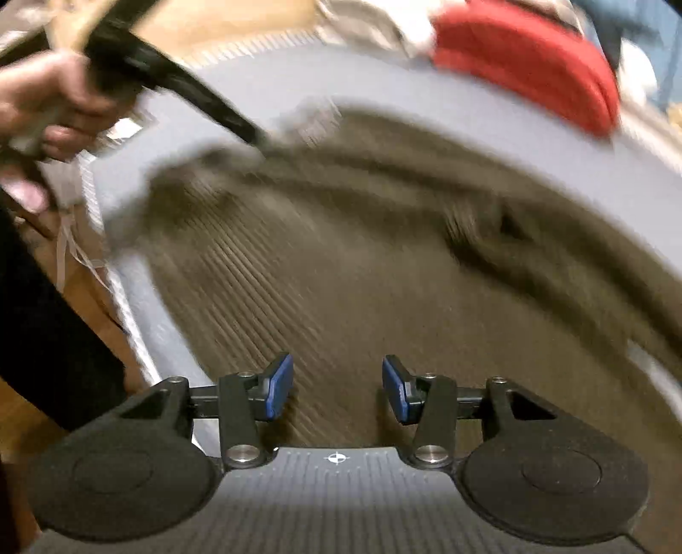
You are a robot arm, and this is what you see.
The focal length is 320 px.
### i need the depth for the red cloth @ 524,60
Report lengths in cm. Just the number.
57.1

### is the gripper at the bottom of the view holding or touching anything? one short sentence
no, its jaws are open with nothing between them.

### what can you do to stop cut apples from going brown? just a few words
toss them in lemon juice

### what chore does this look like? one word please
folding

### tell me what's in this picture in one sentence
a brown ribbed piece of fabric is spread on a grey surface, with an open gripper in front, a hand holding a black device at the left, and a red item in the back.

